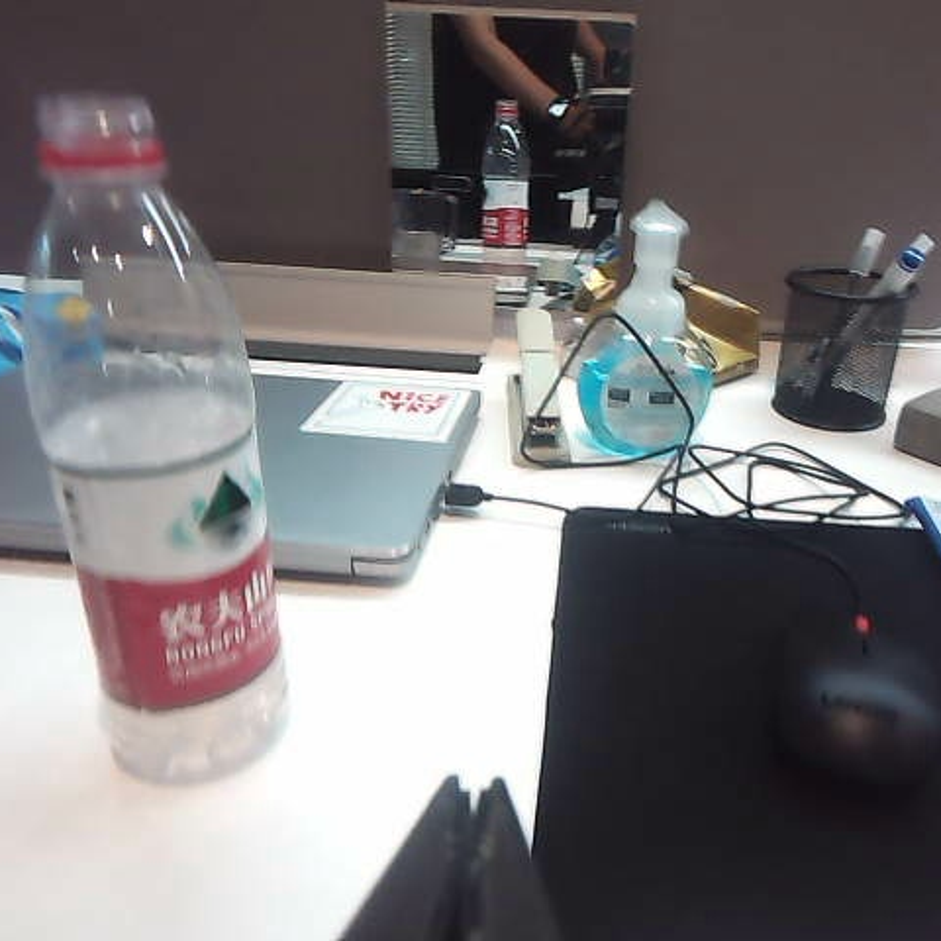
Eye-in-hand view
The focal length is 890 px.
Would the pen holder seen at 843,332 be cut away before the middle if you cropped the photo bit by bit from its left side?
(1) no (2) yes
1

Would the centre of the photo get closer to the mouse if the mouse were nudged slightly leftward?
(1) yes (2) no
1

